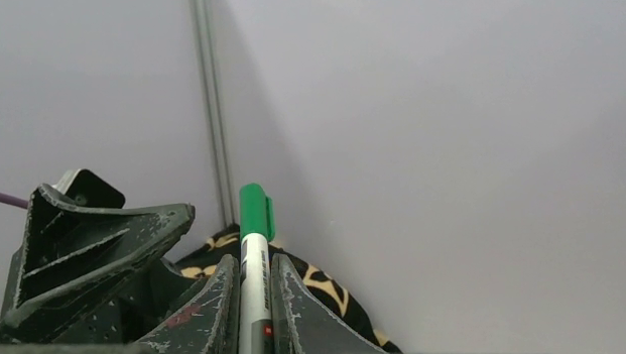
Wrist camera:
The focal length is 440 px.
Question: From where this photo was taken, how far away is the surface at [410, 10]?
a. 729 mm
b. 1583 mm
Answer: a

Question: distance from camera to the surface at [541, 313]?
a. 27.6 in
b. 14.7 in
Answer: a

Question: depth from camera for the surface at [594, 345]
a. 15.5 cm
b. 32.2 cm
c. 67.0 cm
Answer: c

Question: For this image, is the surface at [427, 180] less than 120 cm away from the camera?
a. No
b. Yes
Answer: b

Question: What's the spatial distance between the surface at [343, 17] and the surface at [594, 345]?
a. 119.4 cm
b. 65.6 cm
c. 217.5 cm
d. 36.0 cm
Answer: b

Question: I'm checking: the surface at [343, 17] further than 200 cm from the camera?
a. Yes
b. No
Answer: b

